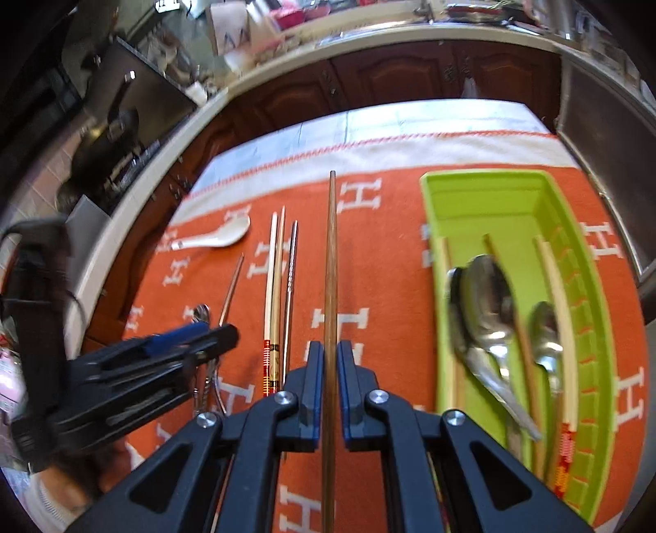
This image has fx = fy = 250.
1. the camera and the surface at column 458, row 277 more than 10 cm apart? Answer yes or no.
yes
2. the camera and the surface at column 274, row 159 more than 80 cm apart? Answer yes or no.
no
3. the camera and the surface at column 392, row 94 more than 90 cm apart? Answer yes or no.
no
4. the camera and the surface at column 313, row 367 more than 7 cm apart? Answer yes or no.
yes
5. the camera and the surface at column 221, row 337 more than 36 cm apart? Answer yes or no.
no
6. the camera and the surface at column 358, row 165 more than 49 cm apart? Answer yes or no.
no
